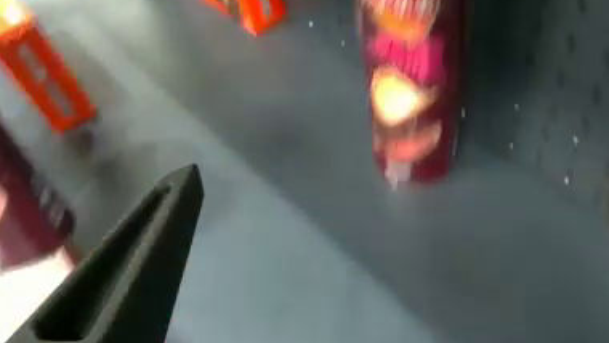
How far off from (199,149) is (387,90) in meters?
0.194

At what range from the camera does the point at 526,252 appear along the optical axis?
0.343 m

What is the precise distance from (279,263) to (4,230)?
166 millimetres

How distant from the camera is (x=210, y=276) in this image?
37.8 cm

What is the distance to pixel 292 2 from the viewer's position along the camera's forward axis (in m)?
0.552

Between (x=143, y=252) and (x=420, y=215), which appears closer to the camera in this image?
(x=143, y=252)

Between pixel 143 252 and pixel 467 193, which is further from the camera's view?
pixel 467 193

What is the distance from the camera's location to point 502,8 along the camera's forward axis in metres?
0.329

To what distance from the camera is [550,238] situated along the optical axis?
346 mm

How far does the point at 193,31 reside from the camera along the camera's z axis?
57.5cm

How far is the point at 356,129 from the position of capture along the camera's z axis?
0.454 meters

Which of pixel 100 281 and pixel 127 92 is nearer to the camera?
pixel 100 281

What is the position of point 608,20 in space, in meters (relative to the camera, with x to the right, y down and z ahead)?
(0.169, -0.085, 0.276)

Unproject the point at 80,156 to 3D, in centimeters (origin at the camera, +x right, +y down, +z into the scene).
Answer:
(-18.8, -1.2, 47.4)

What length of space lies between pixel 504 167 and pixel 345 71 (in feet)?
0.609

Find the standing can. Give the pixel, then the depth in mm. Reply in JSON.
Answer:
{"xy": [404, 72], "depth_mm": 314}

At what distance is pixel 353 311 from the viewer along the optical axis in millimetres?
340

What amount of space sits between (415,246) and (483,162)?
93mm
